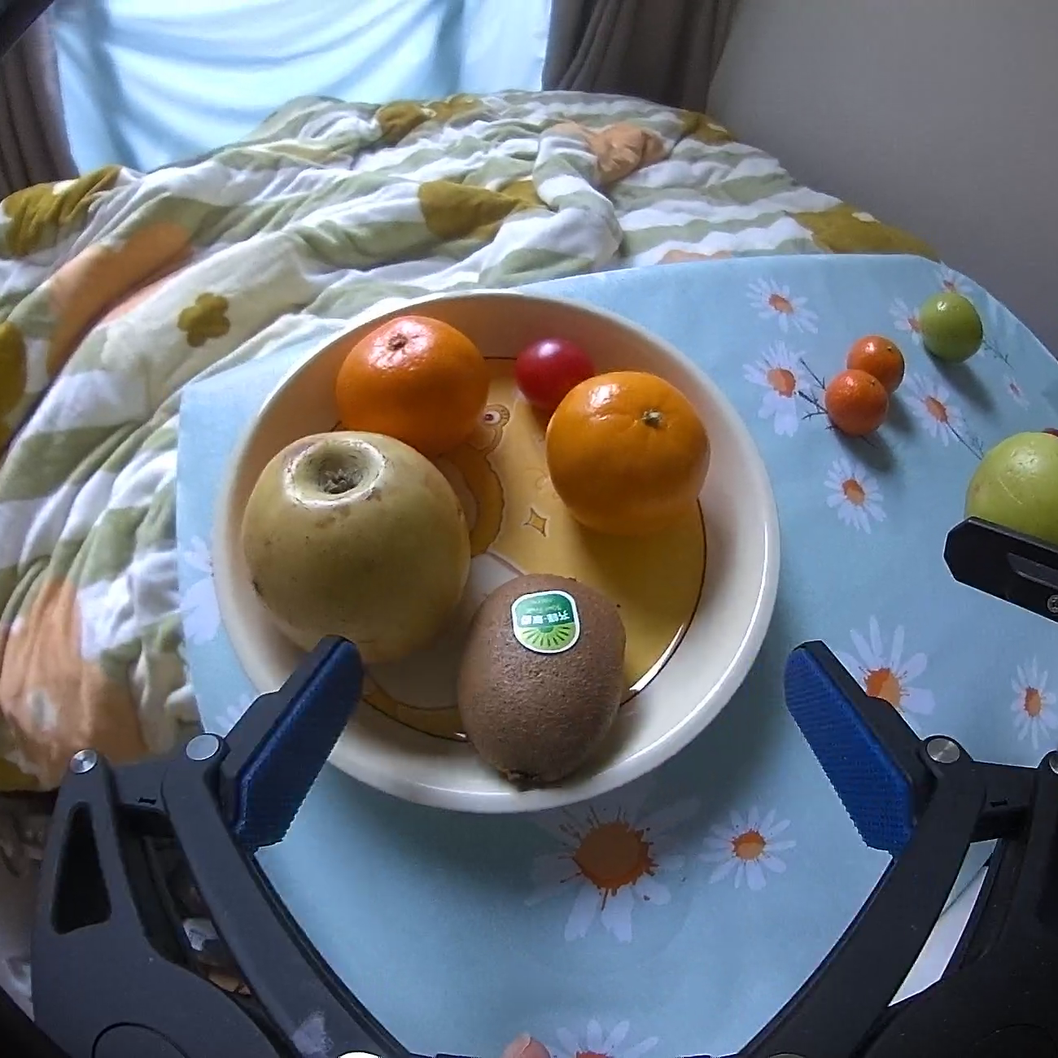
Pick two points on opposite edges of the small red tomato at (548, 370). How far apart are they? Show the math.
Actual span: about 3.1 cm
Opposite edges: (522, 393), (578, 345)
Span in the image = sqrt((578 - 522)^2 + (393 - 345)^2) = 74 px
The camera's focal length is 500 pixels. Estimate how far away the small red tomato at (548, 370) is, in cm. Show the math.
Distance = focal length * actual span / span in the image = 500 * 3.1 / 74 = 20.9 cm
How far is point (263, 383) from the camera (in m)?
0.21
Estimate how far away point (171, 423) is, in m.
0.41
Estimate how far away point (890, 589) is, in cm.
20.4
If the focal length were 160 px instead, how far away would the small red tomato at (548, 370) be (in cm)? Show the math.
Distance = focal length * actual span / span in the image = 160 * 3.1 / 74 = 6.7 cm
